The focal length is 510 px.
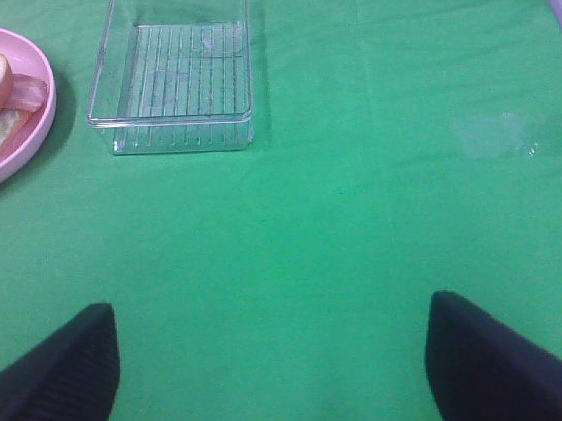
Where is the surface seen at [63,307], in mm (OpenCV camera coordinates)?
(-155, 69, 363)

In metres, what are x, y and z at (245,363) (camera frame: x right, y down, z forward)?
(-0.024, 0.102, 0.343)

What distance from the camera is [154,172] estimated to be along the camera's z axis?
428 millimetres

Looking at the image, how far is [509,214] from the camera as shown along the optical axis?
40.9 centimetres

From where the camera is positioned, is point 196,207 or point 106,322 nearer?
point 106,322

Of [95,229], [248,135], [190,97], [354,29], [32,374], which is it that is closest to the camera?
[32,374]

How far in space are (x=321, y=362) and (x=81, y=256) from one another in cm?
19.3

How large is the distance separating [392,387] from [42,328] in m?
0.239

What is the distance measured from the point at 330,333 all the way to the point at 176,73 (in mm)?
291

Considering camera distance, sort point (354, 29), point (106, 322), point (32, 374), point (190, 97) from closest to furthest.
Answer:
point (32, 374) → point (106, 322) → point (190, 97) → point (354, 29)

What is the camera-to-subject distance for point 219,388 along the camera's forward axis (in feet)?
1.098

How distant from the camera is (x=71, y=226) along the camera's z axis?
1.307 ft

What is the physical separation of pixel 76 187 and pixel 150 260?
96mm

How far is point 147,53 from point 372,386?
0.373 metres

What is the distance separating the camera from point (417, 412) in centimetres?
32.9

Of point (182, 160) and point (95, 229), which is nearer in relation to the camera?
point (95, 229)

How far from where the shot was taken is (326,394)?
1.093 ft

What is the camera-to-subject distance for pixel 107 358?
0.363 feet

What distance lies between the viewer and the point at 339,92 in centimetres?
48.0

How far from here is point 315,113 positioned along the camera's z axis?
466mm

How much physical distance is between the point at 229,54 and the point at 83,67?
0.143 meters

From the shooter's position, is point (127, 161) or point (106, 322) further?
point (127, 161)

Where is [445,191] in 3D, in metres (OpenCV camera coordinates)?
(0.133, -0.016, 0.420)
